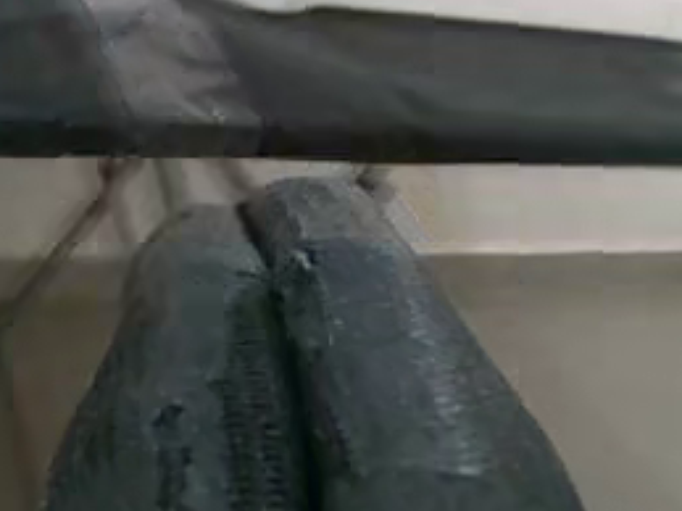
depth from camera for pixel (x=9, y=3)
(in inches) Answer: around 19.3 inches
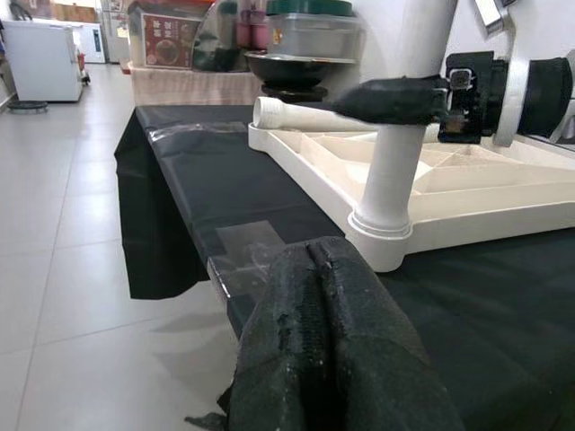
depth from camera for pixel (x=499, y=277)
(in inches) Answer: around 12.7 inches
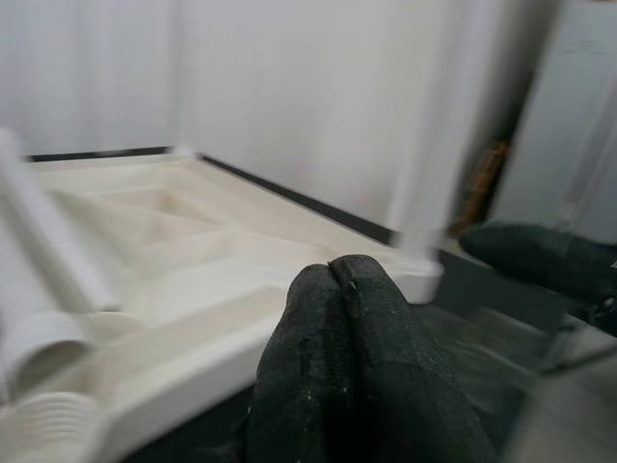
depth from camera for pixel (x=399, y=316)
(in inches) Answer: around 2.7 inches
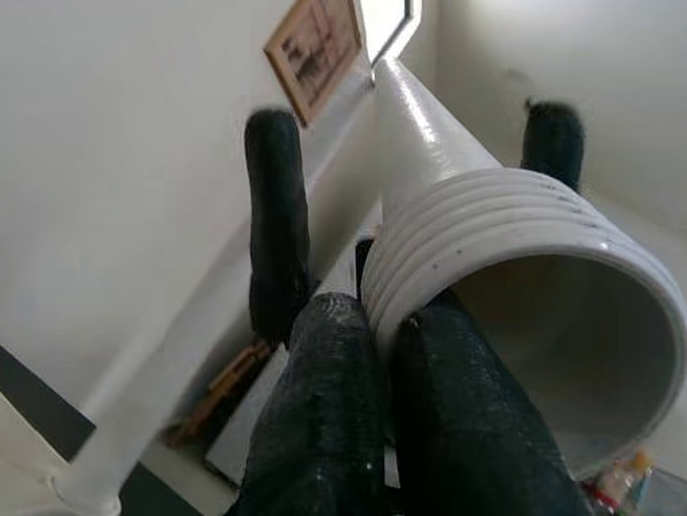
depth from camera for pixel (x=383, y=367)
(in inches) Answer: around 3.0 inches
